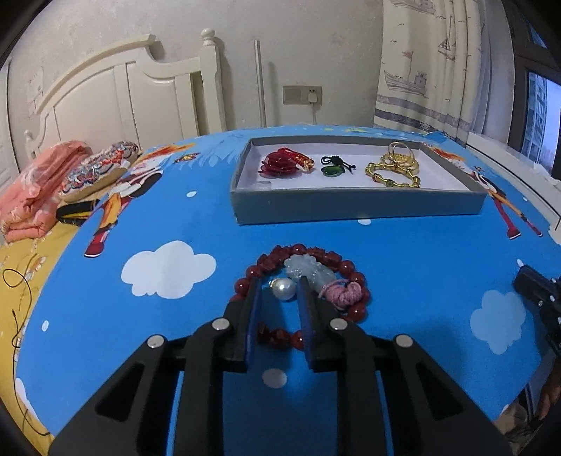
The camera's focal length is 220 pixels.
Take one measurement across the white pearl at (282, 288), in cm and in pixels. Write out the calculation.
True size ≈ 1.5 cm
Endpoints: (282, 277), (284, 301)
Apparent size = √((284 − 282)² + (301 − 277)²) = 24 px
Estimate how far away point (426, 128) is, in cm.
58.4
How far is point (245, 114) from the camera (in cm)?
85.9
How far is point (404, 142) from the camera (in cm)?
29.6
